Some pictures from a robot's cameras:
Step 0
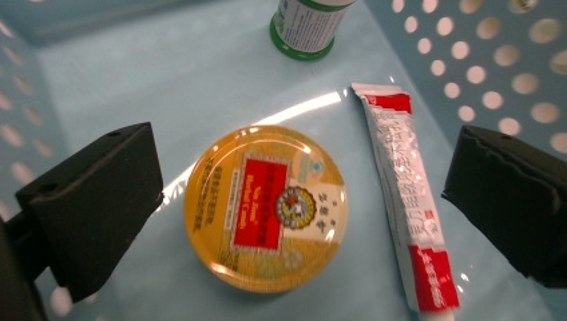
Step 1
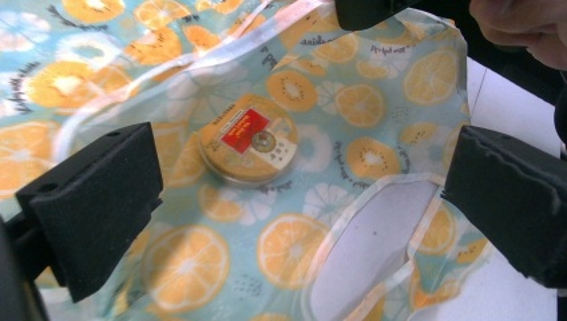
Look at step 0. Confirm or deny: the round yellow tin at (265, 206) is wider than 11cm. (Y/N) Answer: N
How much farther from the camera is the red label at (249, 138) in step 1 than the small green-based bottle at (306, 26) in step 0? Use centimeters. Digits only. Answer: 5.5
